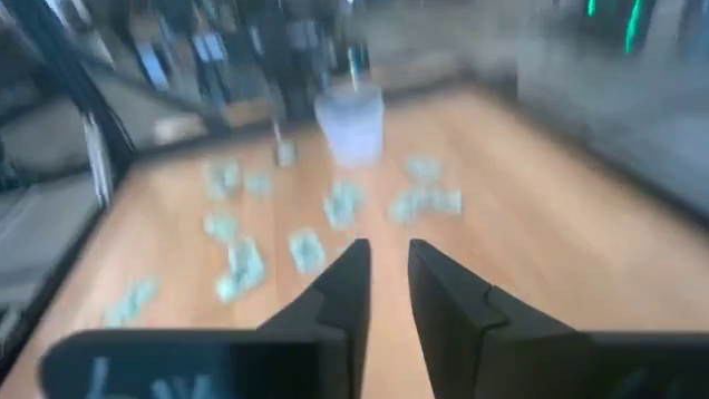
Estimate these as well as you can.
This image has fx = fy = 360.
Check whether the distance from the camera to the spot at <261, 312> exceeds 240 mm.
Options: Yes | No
Yes
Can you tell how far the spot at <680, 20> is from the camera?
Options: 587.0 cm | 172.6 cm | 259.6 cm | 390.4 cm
259.6 cm
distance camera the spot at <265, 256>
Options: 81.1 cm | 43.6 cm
43.6 cm
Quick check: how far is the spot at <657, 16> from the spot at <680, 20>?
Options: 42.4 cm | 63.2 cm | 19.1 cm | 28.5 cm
19.1 cm
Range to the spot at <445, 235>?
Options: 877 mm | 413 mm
413 mm
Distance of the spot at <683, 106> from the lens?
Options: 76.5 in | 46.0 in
76.5 in
